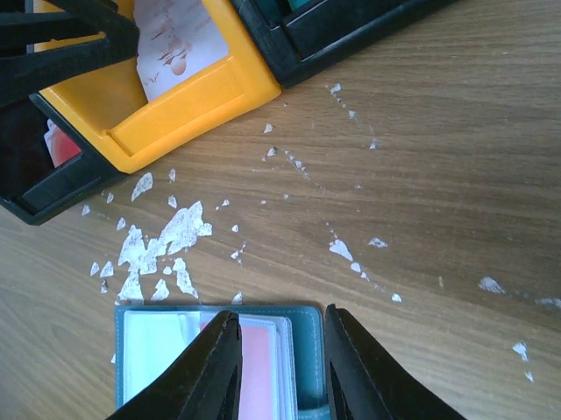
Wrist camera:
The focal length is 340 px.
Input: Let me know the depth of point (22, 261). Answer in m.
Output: 0.337
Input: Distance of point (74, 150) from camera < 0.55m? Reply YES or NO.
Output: YES
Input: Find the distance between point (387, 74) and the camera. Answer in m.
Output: 0.172
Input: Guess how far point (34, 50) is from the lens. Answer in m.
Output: 0.175
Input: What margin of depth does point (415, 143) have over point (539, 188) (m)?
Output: 0.026
